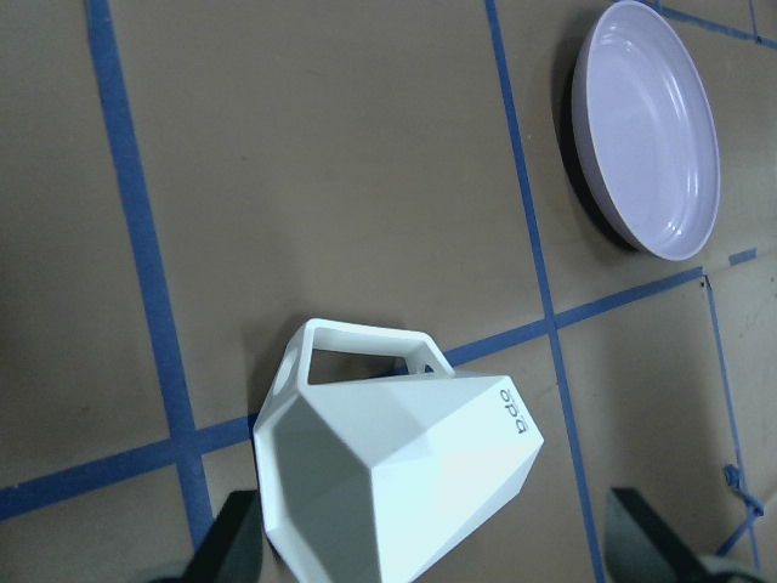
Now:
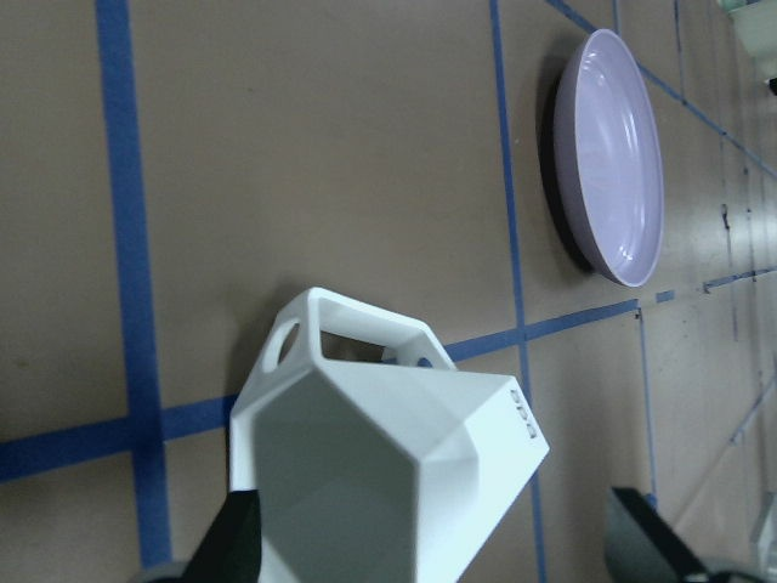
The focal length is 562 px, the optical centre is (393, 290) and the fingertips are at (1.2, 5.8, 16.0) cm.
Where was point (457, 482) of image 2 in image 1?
[415, 482]
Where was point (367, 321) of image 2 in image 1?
[368, 339]
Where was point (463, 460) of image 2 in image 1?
[422, 463]
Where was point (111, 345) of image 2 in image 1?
[150, 385]
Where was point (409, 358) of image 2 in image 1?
[416, 366]
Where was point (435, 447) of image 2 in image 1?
[391, 455]
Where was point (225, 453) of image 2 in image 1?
[253, 461]
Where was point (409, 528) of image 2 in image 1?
[369, 523]
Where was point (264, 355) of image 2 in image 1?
[276, 379]
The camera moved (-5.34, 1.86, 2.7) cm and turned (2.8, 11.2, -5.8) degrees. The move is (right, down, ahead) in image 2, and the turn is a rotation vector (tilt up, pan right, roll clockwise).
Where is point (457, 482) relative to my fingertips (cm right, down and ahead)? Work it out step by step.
Same point in image 1: (415, 482)
Lens distortion: small
Corrected for the turn = (415, 482) rotated by (-2.8, -11.2, 5.8) degrees = (282, 512)
Shift in x = 282 - 457 = -175 px
Pixels from centre = 282 - 393 = -111 px
Depth = (focal length * move right - pixels from centre * move ahead) / shift = (562 * (-5.34) - (-111) * 2.7) / (-175) = (-3001.08 - (-299.7)) / (-175) = -2701.38 / (-175) = 15.4 cm
Right of the camera = (x - centre x) * depth / focal length = (457 - 393) * 15.4 / 562 = 1.8 cm
Down from the camera = (y - centre y) * depth / focal length = (482 - 290) * 15.4 / 562 = 5.3 cm
Offset = (right, down, depth) - fingertips = (1.8, 5.3, 15.4) - (1.2, 5.8, 16.0) = (0.6, -0.5, -0.6) cm
Between the fingers? yes
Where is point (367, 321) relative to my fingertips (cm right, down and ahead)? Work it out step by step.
Same point in image 1: (368, 339)
Lens distortion: small
Corrected for the turn = (368, 339) rotated by (-2.8, -11.2, 5.8) degrees = (249, 360)
Shift in x = 249 - 367 = -118 px
Pixels from centre = 249 - 393 = -144 px
Depth = (focal length * move right - pixels from centre * move ahead) / shift = (562 * (-5.34) - (-144) * 2.7) / (-118) = (-3001.08 - (-388.8)) / (-118) = -2612.28 / (-118) = 22.1 cm
Right of the camera = (x - centre x) * depth / focal length = (367 - 393) * 22.1 / 562 = -1.0 cm
Down from the camera = (y - centre y) * depth / focal length = (321 - 290) * 22.1 / 562 = 1.2 cm
Offset = (right, down, depth) - fingertips = (-1.0, 1.2, 22.1) - (1.2, 5.8, 16.0) = (-2.2, -4.6, 6.1) cm
Between the fingers? no
